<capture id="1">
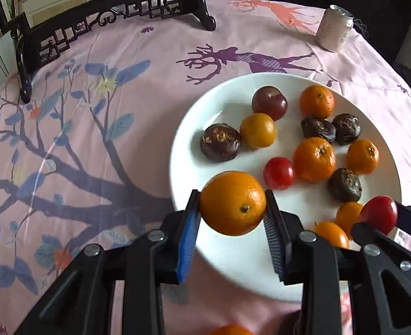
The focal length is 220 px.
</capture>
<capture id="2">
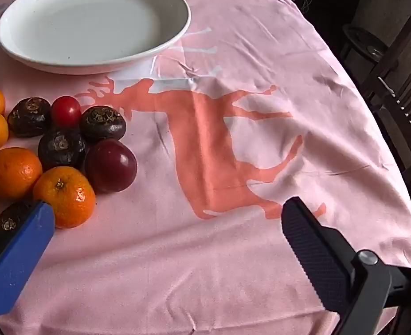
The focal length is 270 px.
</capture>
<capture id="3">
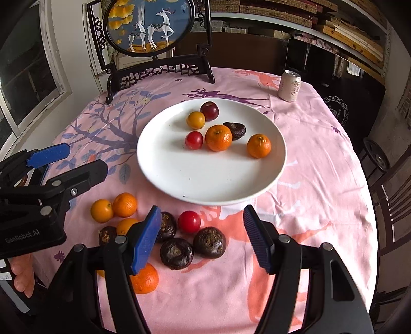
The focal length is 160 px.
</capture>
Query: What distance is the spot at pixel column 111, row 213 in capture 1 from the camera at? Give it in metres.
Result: 0.199 m
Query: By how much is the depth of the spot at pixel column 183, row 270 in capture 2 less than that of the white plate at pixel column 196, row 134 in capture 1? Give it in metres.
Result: 0.035 m
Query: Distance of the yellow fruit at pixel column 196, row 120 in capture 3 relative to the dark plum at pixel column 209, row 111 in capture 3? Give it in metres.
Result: 0.037 m
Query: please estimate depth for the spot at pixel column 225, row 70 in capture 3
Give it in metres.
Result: 0.568 m
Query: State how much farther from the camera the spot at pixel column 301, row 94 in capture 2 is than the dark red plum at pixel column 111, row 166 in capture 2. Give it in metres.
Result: 0.123 m
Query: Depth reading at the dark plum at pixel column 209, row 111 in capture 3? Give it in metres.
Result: 0.302 m
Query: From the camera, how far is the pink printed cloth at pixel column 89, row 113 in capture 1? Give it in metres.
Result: 0.256 m
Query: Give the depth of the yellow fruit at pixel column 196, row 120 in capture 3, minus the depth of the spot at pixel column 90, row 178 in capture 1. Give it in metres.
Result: 0.075 m
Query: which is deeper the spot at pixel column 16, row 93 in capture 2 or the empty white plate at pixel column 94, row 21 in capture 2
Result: The empty white plate at pixel column 94, row 21 in capture 2
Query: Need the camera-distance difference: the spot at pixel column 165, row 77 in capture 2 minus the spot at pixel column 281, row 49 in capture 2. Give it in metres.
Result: -0.069 m
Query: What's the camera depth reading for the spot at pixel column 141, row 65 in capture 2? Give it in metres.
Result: 0.286 m
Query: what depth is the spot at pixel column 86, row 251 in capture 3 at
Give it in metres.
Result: 0.061 m
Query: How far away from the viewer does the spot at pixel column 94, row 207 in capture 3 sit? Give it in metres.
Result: 0.185 m
